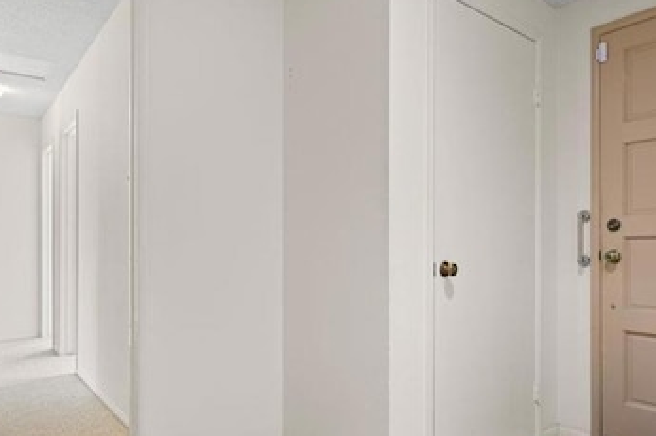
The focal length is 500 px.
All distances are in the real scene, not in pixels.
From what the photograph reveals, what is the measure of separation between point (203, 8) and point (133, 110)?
61cm

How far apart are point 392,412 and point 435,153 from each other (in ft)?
3.66

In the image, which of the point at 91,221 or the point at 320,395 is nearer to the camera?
the point at 320,395

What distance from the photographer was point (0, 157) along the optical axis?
19.8ft

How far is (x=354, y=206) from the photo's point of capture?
221 cm

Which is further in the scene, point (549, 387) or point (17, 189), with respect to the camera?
point (17, 189)

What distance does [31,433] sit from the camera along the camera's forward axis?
2907 millimetres

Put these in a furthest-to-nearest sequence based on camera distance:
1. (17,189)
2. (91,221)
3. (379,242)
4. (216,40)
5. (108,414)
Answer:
(17,189), (91,221), (108,414), (216,40), (379,242)

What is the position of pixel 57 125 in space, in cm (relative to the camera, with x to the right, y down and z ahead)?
(-259, -87, 520)

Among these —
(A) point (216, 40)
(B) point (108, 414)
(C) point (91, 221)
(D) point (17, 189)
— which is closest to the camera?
(A) point (216, 40)

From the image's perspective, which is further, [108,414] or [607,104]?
[108,414]

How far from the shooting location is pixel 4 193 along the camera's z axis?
605cm

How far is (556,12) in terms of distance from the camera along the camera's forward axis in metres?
2.89

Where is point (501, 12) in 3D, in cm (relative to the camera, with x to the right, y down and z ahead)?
(88, -102, 254)

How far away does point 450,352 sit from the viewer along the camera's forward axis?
7.30ft

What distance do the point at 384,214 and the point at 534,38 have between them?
1.46m

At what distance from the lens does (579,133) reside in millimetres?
2723

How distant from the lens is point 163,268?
7.66ft

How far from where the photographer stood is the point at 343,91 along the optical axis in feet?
7.56

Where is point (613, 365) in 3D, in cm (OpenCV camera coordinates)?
(150, 78, 248)

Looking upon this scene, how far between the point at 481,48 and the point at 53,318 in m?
4.95

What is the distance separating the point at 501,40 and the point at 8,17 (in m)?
2.96

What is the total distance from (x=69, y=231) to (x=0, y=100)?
71.3 inches
